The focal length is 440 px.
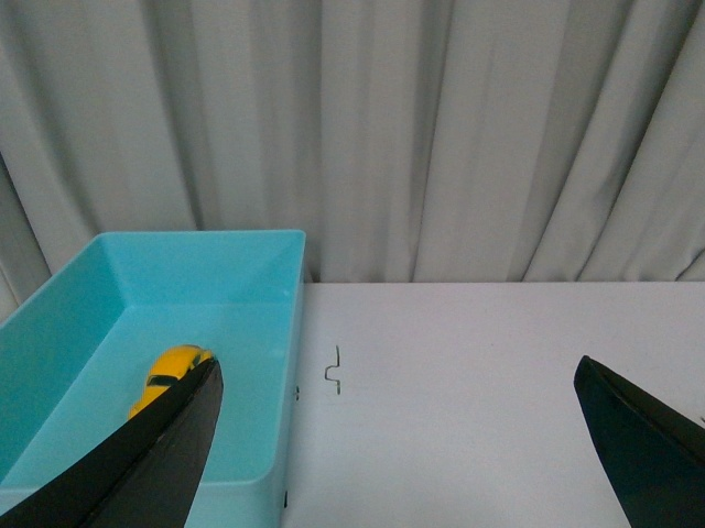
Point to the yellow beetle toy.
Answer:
[171,375]

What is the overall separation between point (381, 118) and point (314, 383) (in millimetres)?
292

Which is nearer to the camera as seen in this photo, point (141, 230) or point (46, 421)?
point (46, 421)

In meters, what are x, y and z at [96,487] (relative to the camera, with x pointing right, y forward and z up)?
(-0.037, 0.063, -0.031)

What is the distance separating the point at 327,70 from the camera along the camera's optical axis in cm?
44.2

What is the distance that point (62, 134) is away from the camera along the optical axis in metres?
0.48

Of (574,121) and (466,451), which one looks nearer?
(466,451)

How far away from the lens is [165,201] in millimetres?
523

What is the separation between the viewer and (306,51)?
1.474 feet

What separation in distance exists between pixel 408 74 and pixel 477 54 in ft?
0.23

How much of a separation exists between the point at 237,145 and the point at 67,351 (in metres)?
0.28

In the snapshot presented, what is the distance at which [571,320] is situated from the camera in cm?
55.2

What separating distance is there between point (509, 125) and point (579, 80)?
8.7 centimetres

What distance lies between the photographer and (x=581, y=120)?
0.49 meters

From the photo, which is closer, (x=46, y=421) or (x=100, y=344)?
(x=46, y=421)

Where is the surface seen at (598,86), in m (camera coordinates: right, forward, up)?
(0.265, 0.468, 0.198)

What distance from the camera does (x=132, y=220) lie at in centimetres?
54.5

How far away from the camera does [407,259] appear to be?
595mm

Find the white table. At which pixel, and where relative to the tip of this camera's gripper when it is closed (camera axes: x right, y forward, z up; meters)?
(474, 364), offset (0.125, 0.380, -0.082)
